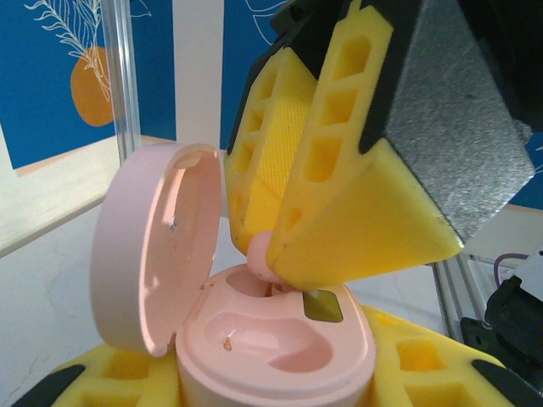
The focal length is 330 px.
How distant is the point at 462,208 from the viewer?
66 mm

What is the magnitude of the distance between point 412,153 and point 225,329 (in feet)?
0.164

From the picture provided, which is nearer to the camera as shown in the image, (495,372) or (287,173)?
(495,372)

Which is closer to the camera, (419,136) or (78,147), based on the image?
(419,136)

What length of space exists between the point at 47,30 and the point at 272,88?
662 millimetres

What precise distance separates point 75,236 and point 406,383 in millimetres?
687

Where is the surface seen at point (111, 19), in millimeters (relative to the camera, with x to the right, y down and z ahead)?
(-329, -373, 676)

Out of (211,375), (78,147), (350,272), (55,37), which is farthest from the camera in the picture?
(78,147)

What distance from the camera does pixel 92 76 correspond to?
2.231ft

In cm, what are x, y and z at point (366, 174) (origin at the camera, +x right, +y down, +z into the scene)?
(1.6, -0.5, 5.6)

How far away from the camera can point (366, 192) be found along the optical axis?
5.8 centimetres

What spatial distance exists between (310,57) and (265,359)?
0.083 metres

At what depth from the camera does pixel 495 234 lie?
652 mm

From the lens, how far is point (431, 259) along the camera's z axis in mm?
68

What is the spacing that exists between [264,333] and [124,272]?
1.32 inches

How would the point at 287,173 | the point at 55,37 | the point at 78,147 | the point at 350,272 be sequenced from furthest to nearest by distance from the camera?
the point at 78,147
the point at 55,37
the point at 287,173
the point at 350,272

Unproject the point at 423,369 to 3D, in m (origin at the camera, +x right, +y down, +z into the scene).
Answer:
(0.032, 0.035, 0.069)

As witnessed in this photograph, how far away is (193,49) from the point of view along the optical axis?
26.94 inches

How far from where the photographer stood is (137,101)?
0.767 meters

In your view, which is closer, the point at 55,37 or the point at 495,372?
the point at 495,372

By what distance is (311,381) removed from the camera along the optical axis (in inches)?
2.06

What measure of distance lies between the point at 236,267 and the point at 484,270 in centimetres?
69.3

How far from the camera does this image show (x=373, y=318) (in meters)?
0.078
